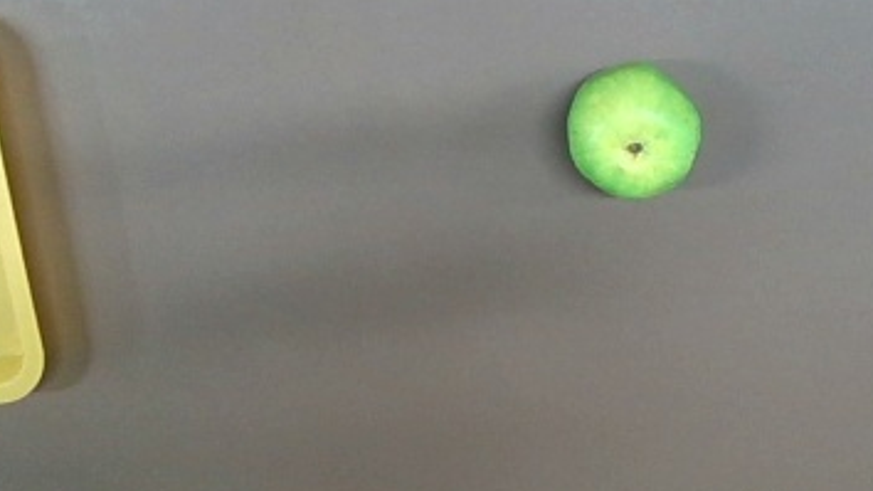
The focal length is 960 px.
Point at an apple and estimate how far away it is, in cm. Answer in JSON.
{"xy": [632, 127], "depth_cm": 53.2}
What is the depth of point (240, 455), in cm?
66.9
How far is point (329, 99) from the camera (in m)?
0.612
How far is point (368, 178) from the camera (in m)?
0.620
